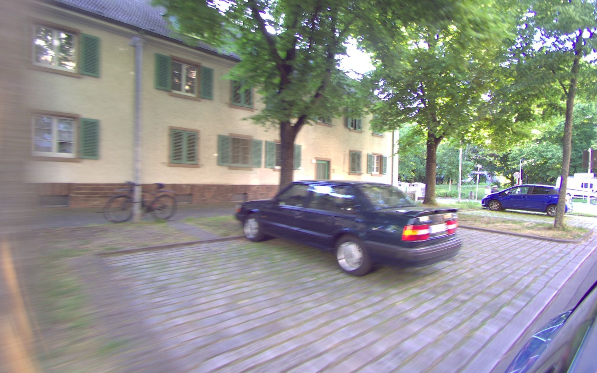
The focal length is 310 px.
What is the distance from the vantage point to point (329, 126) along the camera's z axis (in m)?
18.7

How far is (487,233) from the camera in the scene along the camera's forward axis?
8926mm

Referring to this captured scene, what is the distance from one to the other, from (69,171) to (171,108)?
4216 mm

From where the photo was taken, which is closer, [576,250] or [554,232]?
[576,250]

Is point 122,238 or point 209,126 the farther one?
point 209,126

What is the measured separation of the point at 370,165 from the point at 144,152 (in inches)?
578

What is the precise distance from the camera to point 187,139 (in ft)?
42.8

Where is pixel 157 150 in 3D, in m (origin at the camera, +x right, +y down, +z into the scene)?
(-5.44, -1.23, 12.27)

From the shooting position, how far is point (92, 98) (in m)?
10.8

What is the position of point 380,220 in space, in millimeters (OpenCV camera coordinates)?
(1214, 514, 4365)

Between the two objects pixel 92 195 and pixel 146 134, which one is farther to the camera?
pixel 146 134

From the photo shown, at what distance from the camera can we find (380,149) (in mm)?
22378

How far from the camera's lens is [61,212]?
30.2 ft

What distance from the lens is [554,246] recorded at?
24.3 feet

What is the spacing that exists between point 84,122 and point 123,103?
1.48 metres

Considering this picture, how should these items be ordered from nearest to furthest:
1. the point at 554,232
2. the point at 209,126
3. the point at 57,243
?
the point at 57,243 → the point at 554,232 → the point at 209,126

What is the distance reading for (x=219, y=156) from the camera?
45.8ft

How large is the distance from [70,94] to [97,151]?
6.43 ft

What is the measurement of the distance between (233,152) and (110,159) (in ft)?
17.5

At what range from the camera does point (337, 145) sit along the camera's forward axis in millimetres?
19331

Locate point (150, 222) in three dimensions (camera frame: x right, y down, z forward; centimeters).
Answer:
(-376, 98, 805)

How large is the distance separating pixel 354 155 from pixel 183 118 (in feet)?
37.2

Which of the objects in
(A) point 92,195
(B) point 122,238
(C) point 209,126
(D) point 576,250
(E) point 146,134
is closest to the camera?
(B) point 122,238
